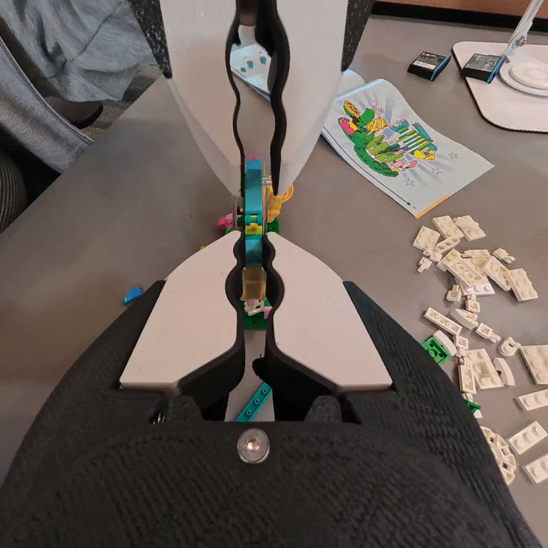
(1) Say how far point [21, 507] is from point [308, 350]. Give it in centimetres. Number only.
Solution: 6.1
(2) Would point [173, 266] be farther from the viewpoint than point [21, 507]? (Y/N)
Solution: Y
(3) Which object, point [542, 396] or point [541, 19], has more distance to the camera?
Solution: point [541, 19]
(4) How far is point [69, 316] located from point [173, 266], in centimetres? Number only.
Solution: 8.6
